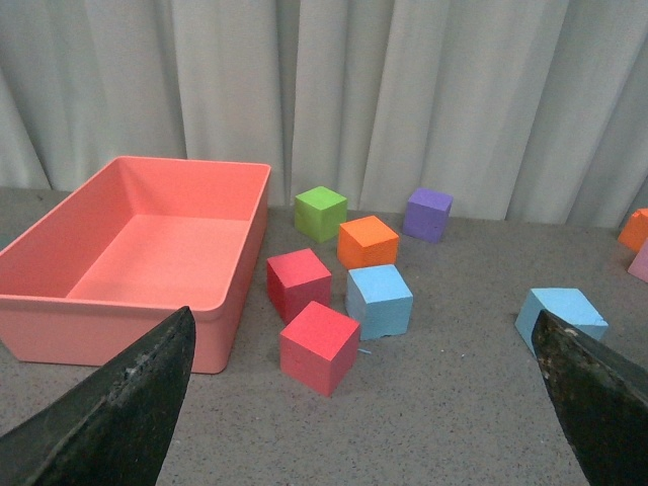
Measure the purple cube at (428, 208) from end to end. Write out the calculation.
True span: about 7.7 cm
Edge pixels: (420, 237), (433, 192)
Span in the image = sqrt((433 - 420)^2 + (237 - 192)^2) = 47 px
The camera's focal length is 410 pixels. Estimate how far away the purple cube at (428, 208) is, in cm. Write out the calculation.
Depth = focal length * true span / span in the image = 410 * 7.7 / 47 = 67.2 cm
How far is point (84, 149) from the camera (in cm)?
71.7
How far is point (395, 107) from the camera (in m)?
0.619
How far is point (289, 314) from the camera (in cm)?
47.8
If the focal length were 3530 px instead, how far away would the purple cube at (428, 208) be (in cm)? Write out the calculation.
Depth = focal length * true span / span in the image = 3530 * 7.7 / 47 = 578.3 cm
